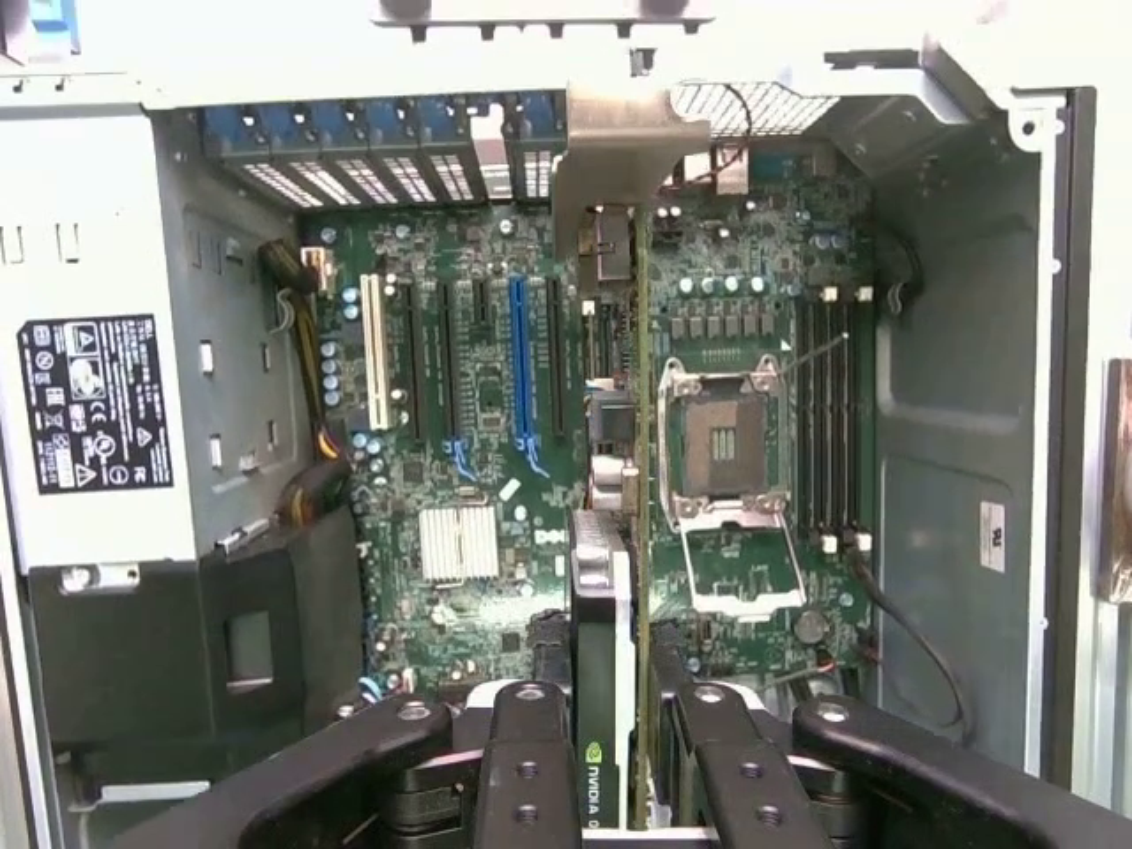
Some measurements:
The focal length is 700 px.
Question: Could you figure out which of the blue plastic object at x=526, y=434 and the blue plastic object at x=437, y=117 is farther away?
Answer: blue plastic object at x=526, y=434

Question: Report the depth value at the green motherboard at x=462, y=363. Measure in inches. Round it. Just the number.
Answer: 16

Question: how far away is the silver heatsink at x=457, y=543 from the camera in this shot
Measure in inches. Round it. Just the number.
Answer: 16

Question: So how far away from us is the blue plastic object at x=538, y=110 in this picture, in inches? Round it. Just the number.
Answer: 11

